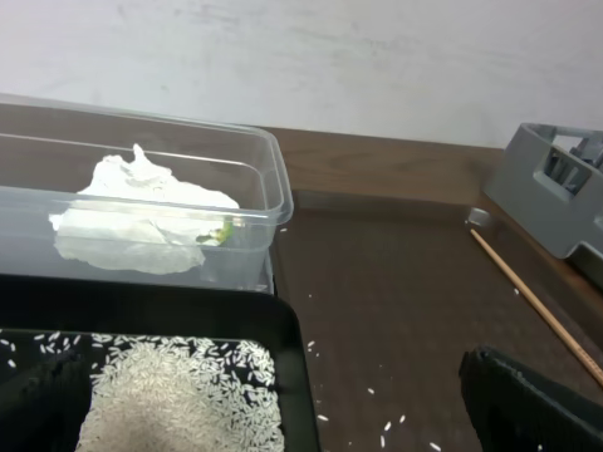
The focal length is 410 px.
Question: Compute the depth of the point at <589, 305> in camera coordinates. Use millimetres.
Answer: approx. 400 millimetres

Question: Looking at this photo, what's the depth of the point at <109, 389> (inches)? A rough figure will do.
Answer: approx. 9 inches

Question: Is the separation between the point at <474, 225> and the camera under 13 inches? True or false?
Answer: false

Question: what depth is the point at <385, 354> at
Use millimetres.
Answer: approx. 308 millimetres

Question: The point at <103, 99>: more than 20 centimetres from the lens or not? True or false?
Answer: true

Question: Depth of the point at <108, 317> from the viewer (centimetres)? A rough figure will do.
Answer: approx. 26 centimetres

